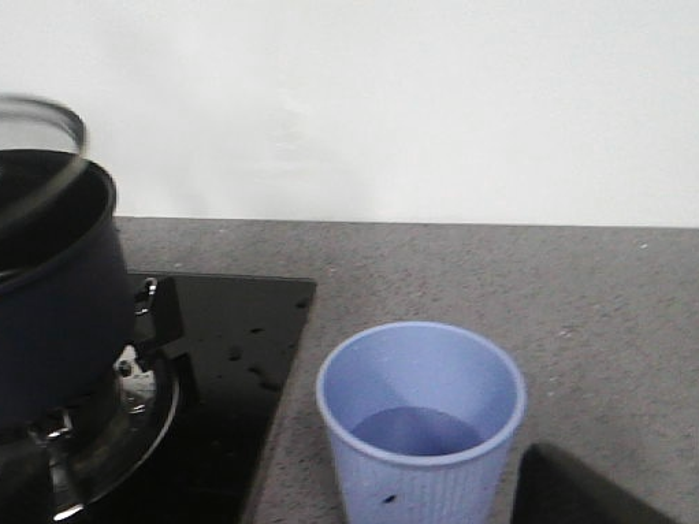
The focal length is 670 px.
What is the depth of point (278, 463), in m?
0.387
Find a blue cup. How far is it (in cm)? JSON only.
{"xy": [421, 400], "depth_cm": 32.1}
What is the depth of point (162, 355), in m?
0.452
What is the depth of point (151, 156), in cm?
60.9
